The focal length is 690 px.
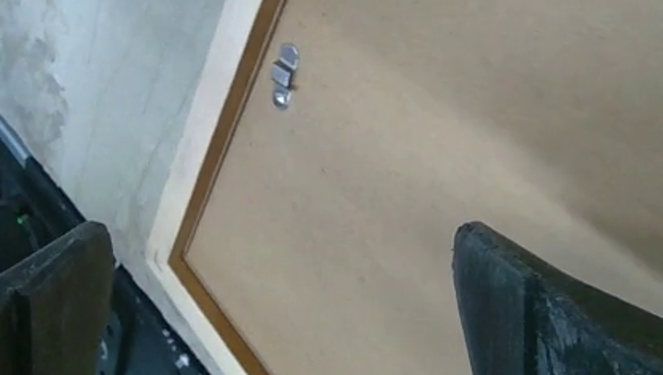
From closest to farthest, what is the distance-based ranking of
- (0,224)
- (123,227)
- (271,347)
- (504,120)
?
(504,120) < (271,347) < (123,227) < (0,224)

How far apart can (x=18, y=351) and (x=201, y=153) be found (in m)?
0.16

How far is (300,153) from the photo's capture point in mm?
236

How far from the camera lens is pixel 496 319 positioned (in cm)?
12.2

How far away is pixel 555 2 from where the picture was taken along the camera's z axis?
160 mm

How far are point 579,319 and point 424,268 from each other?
11.8cm

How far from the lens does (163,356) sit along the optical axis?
0.35m

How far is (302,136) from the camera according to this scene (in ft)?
0.76

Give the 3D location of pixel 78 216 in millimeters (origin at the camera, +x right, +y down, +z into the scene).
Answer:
(-143, 16, 383)

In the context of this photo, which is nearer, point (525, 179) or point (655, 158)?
point (655, 158)

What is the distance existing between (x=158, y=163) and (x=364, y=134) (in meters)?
0.13

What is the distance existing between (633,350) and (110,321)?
338mm

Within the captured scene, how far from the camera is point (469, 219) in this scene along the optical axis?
0.19 meters

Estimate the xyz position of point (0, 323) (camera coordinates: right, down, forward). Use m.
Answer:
(-0.044, 0.018, 0.090)

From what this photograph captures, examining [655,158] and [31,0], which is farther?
[31,0]

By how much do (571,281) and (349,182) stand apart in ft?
0.39

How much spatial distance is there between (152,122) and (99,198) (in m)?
0.08

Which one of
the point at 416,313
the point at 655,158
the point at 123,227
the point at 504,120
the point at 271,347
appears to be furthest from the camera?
the point at 123,227

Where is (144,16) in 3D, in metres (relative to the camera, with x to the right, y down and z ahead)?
(-0.079, -0.071, 0.284)

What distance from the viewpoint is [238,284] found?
0.28m

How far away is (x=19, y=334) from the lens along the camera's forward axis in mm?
95

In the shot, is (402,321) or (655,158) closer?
(655,158)

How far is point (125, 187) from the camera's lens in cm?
33.8
